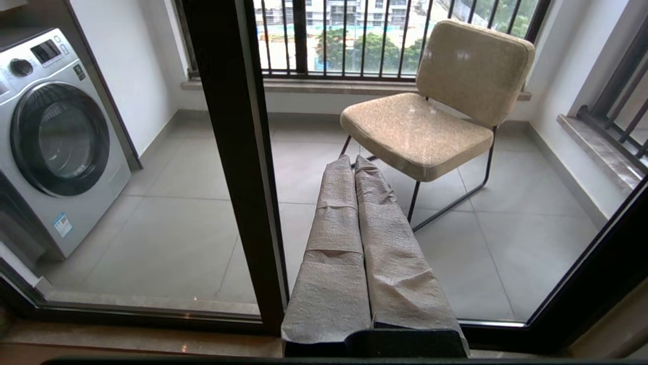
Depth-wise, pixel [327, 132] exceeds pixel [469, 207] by 0.44 m.
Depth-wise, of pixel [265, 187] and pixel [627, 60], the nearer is pixel [265, 187].
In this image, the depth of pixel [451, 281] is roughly 1.30 m.
